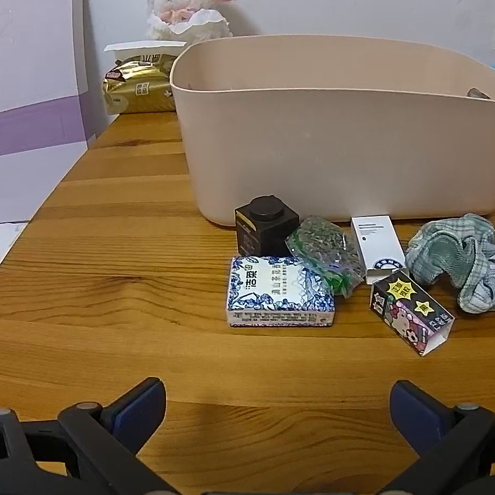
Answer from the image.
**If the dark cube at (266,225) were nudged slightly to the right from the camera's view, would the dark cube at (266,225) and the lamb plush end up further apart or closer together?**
further apart

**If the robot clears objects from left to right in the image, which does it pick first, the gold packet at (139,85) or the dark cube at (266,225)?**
the gold packet

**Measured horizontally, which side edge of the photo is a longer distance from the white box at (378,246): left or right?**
left

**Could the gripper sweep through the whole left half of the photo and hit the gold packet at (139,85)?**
yes

